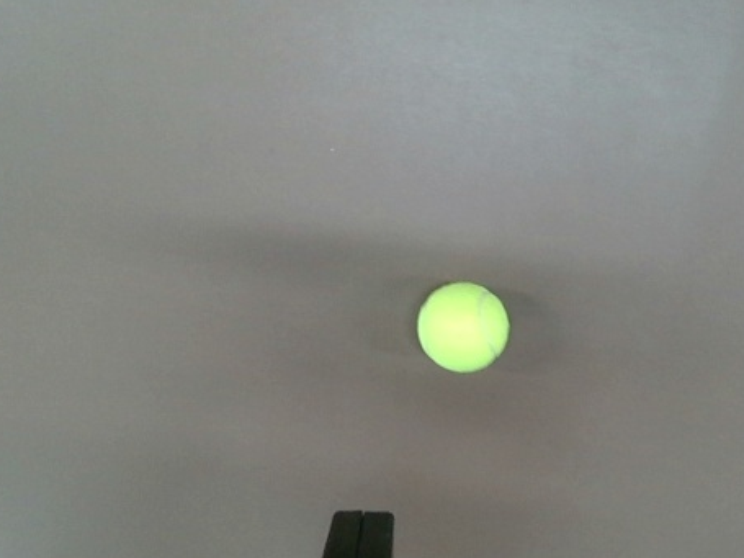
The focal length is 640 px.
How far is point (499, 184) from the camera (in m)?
0.460
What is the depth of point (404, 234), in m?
0.475
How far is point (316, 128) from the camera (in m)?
0.460
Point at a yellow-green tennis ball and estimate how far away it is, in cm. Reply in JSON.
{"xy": [463, 321], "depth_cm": 44.2}
